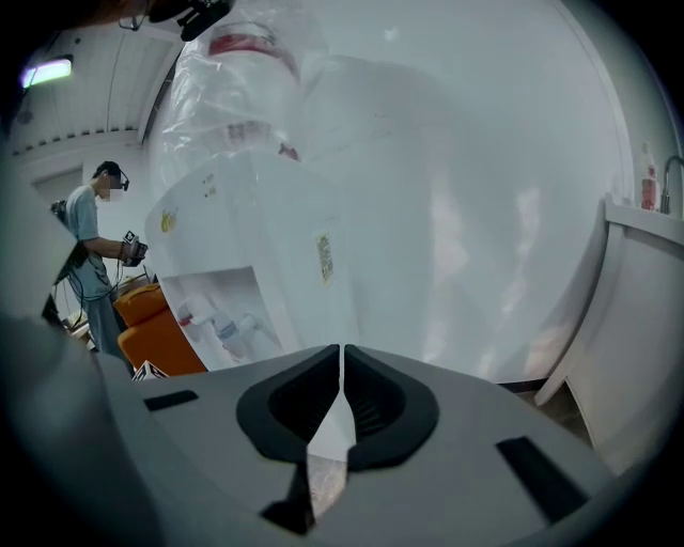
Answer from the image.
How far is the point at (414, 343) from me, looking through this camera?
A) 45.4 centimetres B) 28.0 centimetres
A
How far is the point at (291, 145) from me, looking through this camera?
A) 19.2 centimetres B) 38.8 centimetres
B
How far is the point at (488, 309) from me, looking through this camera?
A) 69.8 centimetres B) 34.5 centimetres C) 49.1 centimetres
B
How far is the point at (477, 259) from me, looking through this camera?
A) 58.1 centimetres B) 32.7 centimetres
B
